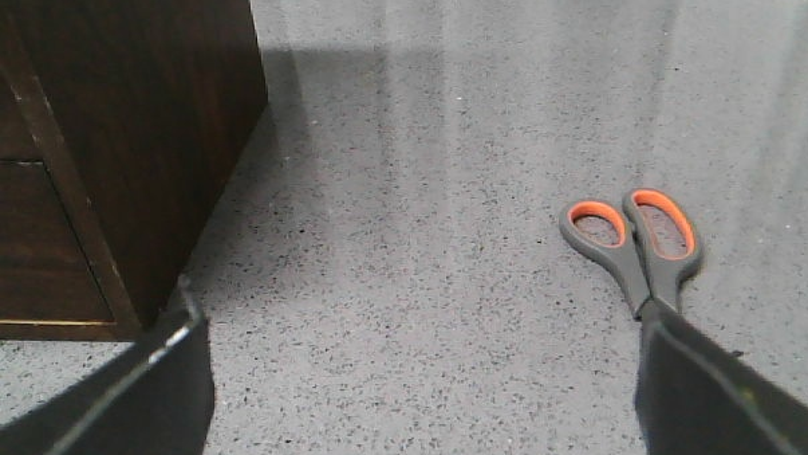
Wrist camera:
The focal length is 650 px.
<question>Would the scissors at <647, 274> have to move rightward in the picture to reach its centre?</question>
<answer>No.</answer>
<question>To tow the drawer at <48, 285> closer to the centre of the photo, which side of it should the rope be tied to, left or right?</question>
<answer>Right.</answer>
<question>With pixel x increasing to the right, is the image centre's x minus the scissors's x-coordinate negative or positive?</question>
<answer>Negative.</answer>
